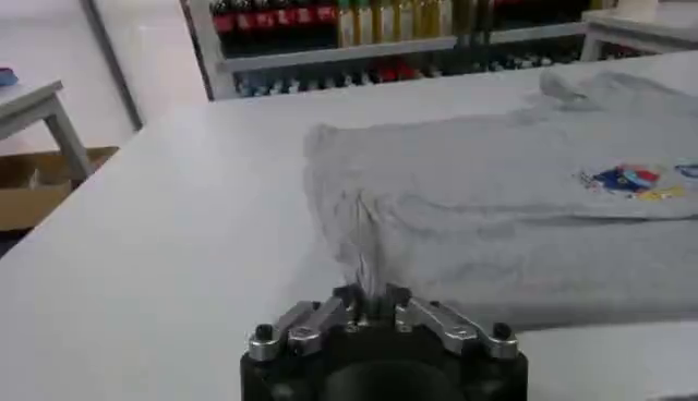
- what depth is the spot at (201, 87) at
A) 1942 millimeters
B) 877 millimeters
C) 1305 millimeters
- A) 1942 millimeters
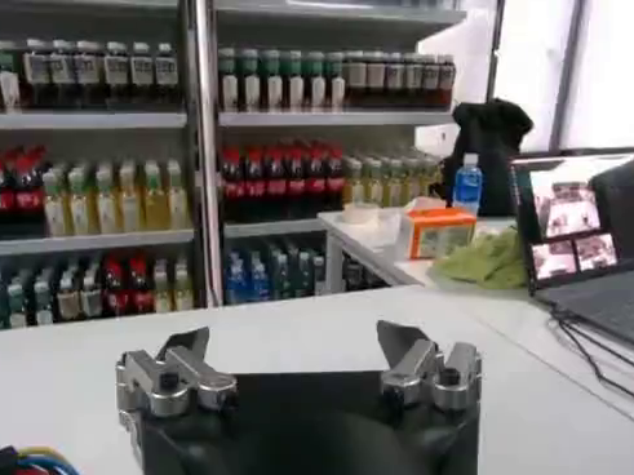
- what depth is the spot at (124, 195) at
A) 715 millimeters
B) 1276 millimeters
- B) 1276 millimeters
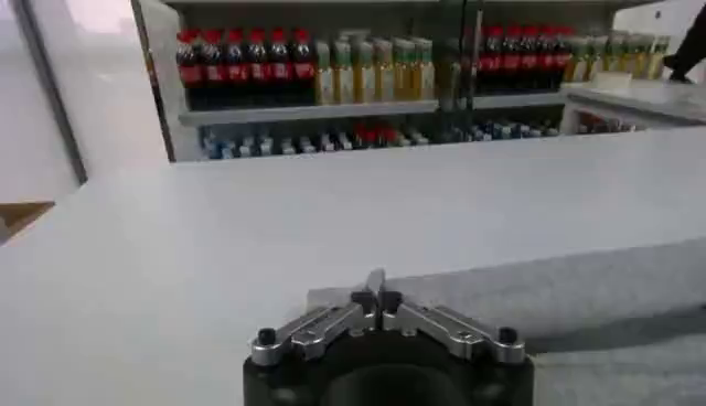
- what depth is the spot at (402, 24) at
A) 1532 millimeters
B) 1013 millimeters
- A) 1532 millimeters
